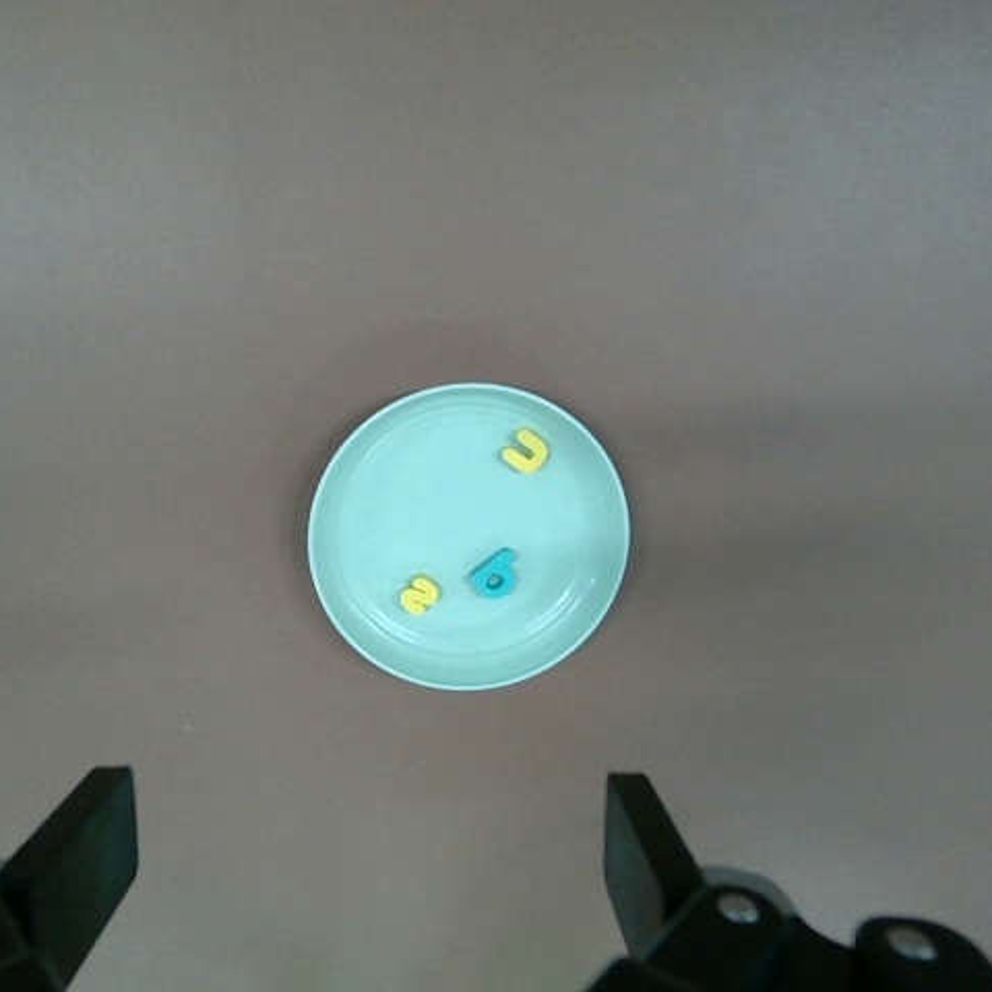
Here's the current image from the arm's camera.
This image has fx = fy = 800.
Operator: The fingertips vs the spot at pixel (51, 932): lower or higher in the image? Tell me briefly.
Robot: In the image, the fingertips appear higher than the spot at pixel (51, 932).
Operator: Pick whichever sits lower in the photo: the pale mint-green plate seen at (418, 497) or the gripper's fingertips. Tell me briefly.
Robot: The gripper's fingertips are lower in the photo.
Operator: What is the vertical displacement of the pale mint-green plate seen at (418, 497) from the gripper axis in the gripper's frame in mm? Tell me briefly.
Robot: Looks like 21 millimeters up.
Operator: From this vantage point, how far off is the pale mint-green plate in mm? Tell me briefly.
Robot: Somewhere near 505 millimeters.
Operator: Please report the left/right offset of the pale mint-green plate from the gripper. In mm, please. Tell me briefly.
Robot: 6 millimeters right, approximately.
